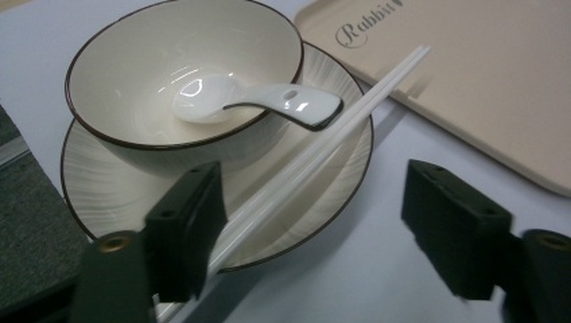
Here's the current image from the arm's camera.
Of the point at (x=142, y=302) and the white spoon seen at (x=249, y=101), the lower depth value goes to the point at (x=142, y=302).
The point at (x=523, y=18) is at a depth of 28.0 cm.
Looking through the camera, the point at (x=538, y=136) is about 20.4 cm away.
